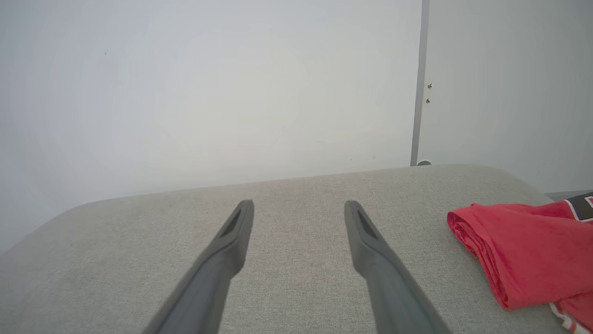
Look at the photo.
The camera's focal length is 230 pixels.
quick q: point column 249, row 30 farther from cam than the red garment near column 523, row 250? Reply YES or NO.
YES.
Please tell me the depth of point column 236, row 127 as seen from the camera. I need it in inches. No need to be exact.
About 25 inches.
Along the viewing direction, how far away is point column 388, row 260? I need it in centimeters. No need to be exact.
About 7 centimeters.
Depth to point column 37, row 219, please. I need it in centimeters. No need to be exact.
About 85 centimeters.
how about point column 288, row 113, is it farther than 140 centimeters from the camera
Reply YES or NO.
NO.
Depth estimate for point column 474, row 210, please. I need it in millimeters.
About 282 millimeters.
